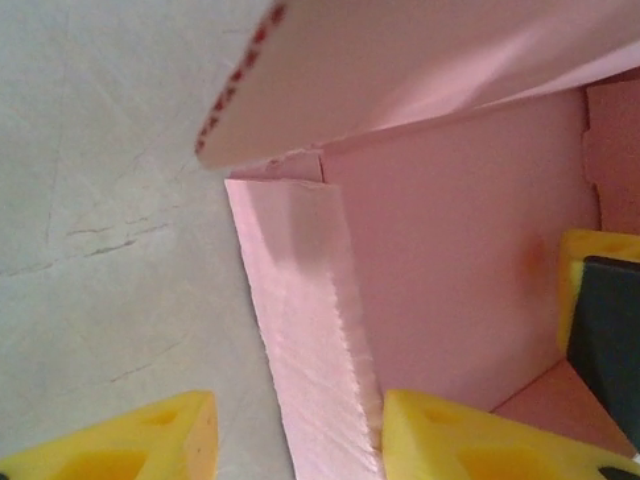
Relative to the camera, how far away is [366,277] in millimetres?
145

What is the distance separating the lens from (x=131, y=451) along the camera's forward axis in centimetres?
7.0

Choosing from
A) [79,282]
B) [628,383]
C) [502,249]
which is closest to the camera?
[79,282]

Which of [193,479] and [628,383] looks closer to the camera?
[193,479]

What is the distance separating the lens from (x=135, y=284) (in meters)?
0.109

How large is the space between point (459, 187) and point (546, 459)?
0.352ft

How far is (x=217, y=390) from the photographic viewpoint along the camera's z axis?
0.122 metres

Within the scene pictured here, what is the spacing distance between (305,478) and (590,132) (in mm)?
156

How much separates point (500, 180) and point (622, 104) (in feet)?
0.170

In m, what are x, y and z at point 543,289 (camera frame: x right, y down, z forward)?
(0.081, 0.018, 0.193)

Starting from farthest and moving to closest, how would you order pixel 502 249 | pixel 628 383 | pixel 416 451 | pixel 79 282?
pixel 502 249
pixel 628 383
pixel 79 282
pixel 416 451

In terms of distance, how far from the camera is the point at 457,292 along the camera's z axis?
0.550ft

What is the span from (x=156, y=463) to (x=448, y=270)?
0.117m

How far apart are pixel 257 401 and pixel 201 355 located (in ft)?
0.067

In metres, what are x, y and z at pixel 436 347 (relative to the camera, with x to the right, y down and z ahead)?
(0.036, 0.033, 0.163)

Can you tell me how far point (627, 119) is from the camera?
7.13 inches

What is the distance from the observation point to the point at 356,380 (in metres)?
0.095

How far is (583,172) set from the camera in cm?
19.9

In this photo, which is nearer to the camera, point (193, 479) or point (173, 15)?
point (193, 479)

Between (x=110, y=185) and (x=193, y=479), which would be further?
(x=110, y=185)

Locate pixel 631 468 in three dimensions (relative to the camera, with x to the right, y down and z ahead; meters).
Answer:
(0.038, 0.028, 0.066)

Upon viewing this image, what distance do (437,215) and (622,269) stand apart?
0.050 m

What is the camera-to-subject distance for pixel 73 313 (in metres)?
0.102
